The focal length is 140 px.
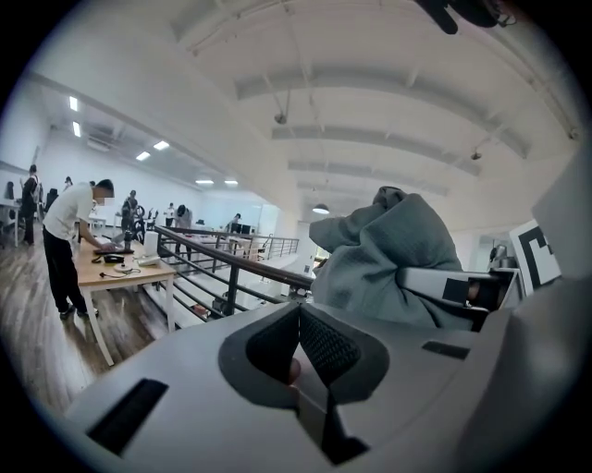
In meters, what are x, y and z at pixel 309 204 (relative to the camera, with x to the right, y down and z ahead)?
(0.603, -1.510, 6.870)

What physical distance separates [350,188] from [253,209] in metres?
3.855

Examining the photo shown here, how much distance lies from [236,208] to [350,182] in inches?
178.97

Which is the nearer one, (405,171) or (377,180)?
(405,171)

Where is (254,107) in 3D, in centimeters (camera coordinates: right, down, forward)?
(-82.3, -247.0, 208.5)

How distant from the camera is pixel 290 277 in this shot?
2.962ft

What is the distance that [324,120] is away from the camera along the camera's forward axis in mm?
2472

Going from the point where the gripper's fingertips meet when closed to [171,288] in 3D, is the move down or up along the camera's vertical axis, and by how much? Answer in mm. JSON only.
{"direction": "down", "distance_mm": 430}

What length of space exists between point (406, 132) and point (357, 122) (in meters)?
1.068

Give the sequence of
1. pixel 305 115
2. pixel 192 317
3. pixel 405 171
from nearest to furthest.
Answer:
pixel 192 317 → pixel 305 115 → pixel 405 171

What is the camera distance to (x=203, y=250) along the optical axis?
1091mm

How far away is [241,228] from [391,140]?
4.725 meters

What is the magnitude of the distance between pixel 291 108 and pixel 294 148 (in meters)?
1.394

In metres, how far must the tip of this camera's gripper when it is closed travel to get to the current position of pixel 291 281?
0.827

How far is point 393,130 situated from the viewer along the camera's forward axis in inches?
85.26

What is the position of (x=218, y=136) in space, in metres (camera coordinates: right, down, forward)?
(-1.334, -1.678, 1.897)

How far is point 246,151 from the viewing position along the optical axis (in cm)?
266.9

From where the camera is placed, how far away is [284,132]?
302.3 cm

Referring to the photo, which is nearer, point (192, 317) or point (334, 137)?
point (192, 317)

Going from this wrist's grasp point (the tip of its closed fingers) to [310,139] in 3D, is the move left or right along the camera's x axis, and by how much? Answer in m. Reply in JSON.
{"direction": "right", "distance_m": 0.299}

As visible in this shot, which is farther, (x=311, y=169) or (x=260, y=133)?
(x=311, y=169)

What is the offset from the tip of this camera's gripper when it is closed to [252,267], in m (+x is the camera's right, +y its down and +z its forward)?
(-0.328, 0.184, 0.859)

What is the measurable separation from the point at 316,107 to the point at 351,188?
11.397 ft

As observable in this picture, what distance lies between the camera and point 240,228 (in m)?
4.315

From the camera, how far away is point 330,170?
419.1cm

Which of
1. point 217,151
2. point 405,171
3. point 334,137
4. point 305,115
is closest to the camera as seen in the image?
point 217,151

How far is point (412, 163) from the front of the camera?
2.859m
